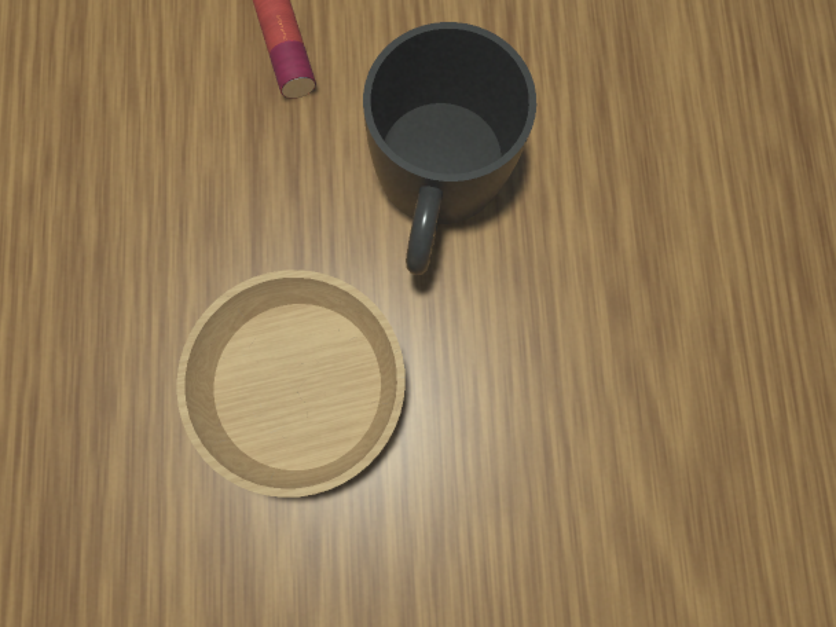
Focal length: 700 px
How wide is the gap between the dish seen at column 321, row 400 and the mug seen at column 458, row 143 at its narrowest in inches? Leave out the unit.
0.8
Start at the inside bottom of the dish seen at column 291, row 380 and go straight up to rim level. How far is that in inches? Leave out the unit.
0.8
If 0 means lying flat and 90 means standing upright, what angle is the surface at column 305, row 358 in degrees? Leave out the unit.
0
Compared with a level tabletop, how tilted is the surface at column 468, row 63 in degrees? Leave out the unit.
88
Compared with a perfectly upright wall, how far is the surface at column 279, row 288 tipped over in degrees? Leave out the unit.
20
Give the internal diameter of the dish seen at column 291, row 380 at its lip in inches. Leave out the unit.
3.6
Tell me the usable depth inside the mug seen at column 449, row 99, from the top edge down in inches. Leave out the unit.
2.2
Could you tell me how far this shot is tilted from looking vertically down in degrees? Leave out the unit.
13
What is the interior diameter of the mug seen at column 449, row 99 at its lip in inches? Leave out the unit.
2.5
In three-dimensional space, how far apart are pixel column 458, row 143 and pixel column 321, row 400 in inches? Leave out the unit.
5.6
